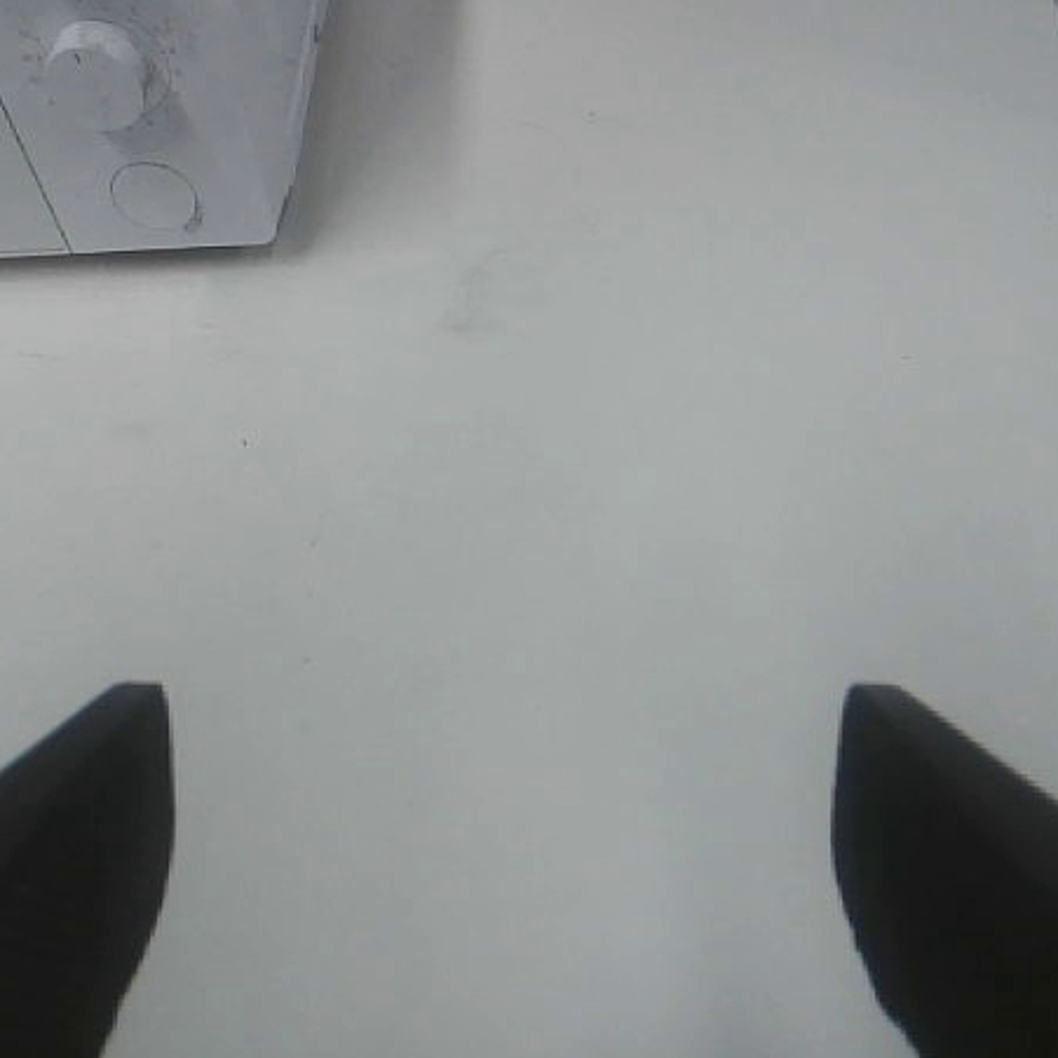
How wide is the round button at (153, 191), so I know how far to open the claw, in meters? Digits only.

0.036

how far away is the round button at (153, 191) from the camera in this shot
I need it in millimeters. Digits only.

496

